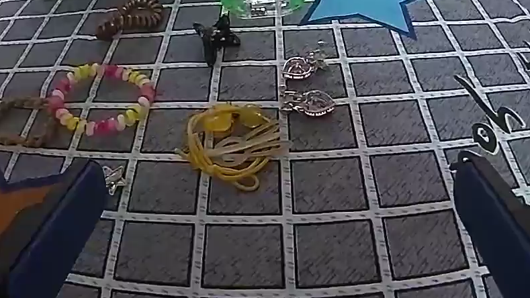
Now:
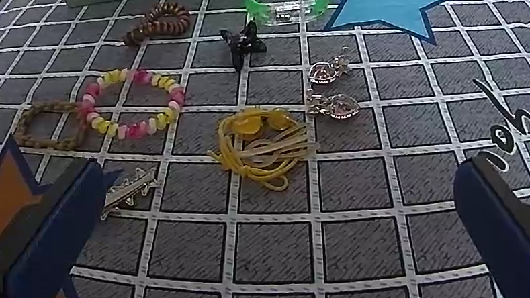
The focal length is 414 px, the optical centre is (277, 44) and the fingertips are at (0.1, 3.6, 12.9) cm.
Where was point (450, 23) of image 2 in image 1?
[431, 18]
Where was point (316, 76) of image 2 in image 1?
[290, 72]
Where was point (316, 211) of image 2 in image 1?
[287, 213]
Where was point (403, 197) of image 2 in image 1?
[379, 199]
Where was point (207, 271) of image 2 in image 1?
[175, 274]
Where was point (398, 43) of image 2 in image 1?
[376, 38]
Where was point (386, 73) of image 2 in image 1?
[364, 68]
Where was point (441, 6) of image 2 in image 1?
[422, 0]
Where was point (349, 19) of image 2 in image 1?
[327, 13]
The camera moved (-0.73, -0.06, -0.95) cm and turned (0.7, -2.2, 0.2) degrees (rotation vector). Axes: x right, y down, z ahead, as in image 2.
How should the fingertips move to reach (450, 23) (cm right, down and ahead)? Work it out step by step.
In image 1: (431, 18)
Lens distortion: too large to triangulate
Depth by eye ~ 32.3 cm
Right of the camera ~ 14.4 cm
Down from the camera ~ -1.7 cm
From the fingertips = (right, down, depth) - fingertips = (14.4, -1.7, 32.3) - (0.1, 3.6, 12.9) = (14.3, -5.3, 19.4) cm
Is that point where the fingertips would close? no
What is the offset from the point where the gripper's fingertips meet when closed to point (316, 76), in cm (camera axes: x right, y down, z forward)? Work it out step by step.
In image 1: (290, 72)
Lens distortion: small
Corrected for the turn = (290, 72) rotated by (-0.7, 2.2, -0.2) degrees = (306, 77)
Shift in x = 306 - 316 = -10 px
Pixels from centre = 306 - 277 = 29 px
Depth = (focal length * move right - pixels from centre * move ahead) / shift = (414 * (-0.73) - 29 * (-0.95)) / (-10) = (-302.22 - (-27.55)) / (-10) = -274.67 / (-10) = 27.5 cm
Right of the camera = (x - centre x) * depth / focal length = (316 - 277) * 27.5 / 414 = 2.6 cm
Down from the camera = (y - centre y) * depth / focal length = (76 - 44) * 27.5 / 414 = 2.1 cm
From the fingertips = (right, down, depth) - fingertips = (2.6, 2.1, 27.5) - (0.1, 3.6, 12.9) = (2.5, -1.5, 14.6) cm
Is that point where the fingertips would close? no
